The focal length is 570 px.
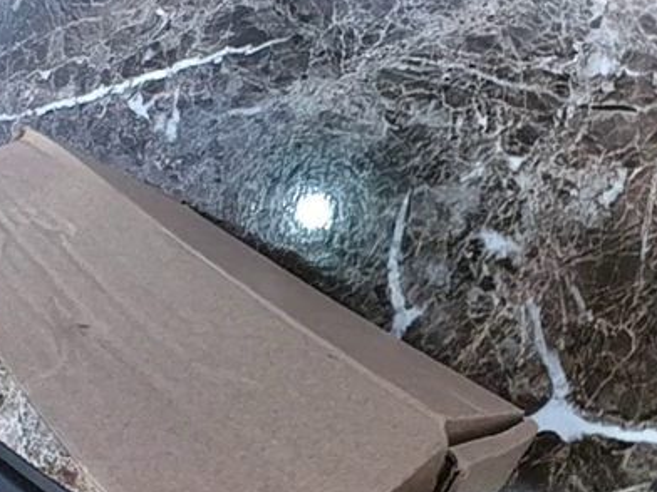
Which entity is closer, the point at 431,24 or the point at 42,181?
the point at 42,181

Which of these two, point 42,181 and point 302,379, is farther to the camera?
point 42,181

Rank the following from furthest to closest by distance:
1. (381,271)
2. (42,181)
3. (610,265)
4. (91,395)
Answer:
(381,271)
(610,265)
(42,181)
(91,395)

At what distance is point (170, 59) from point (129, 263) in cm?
18.5

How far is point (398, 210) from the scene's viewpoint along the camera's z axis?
0.710 ft

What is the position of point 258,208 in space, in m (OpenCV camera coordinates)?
(-0.029, -0.016, 0.241)

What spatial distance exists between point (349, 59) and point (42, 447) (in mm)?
252

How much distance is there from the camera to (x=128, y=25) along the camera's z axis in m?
0.297

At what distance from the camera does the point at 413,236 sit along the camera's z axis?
0.212 meters

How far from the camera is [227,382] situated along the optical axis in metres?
0.100

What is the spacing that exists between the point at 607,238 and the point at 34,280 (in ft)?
0.580

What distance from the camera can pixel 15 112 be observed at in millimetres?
328

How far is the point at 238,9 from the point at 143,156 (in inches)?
3.40

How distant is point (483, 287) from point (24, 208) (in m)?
0.152

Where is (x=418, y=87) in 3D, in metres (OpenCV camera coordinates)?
(0.035, -0.063, 0.221)

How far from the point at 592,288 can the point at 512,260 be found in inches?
1.20

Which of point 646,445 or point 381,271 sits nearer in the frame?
point 646,445

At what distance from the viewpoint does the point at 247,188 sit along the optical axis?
0.244 metres

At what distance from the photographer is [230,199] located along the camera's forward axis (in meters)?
0.247

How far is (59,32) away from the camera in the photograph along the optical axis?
32.4 centimetres

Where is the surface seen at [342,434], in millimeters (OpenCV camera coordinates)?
(2, 31, 91)

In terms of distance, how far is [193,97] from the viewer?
266 millimetres

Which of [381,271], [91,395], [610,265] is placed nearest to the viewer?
[91,395]
